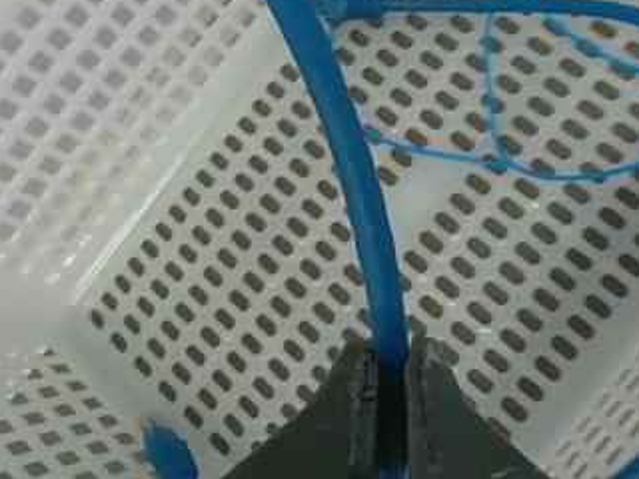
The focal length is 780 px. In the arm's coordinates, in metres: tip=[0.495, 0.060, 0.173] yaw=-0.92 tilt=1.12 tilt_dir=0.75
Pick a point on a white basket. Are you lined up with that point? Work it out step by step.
White basket: at (74, 232)
Where the gripper would land if lowered straight down: (394, 359)
Error right in the image ≈ -0.166 m
Error up in the image ≈ 0.070 m
Image right, in the arm's axes = (cos(yaw), sin(yaw)) = (cos(-0.92), sin(-0.92)) = (0.606, -0.796)
Image up, in the arm's axes = (-sin(yaw), cos(yaw)) = (0.796, 0.606)
Move = error right × image right + error up × image up = -0.166 × (0.606, -0.796) + 0.070 × (0.796, 0.606) = (-0.045, 0.175) m
New position = tip + move = (0.495, 0.060) + (-0.045, 0.175) = (0.450, 0.235) m
Length of the move = √((-0.045)² + 0.175²) = 0.181 m
Lined up (within 0.02 m)? 0.181 ≥ 0.02, so no
